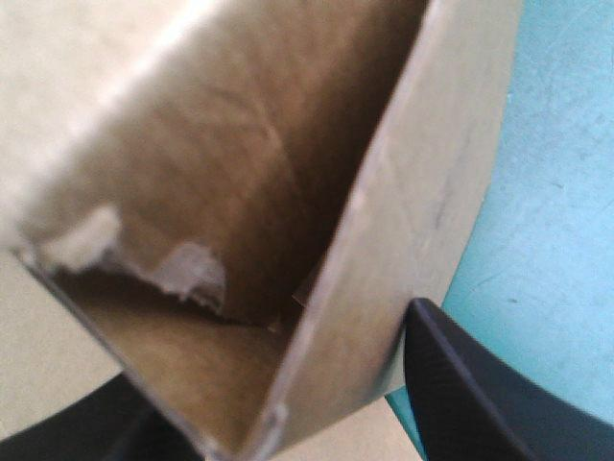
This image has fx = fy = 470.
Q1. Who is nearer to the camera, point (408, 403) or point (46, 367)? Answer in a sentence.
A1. Point (408, 403) is closest.

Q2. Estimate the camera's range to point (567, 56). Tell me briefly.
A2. Roughly 22.9 cm from the viewpoint.

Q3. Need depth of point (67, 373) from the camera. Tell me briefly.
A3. Depth: 27.3 cm.

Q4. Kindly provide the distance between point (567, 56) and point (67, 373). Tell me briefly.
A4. Straight line: 31.3 cm.

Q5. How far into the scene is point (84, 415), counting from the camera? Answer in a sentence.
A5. The depth is 7.1 cm.

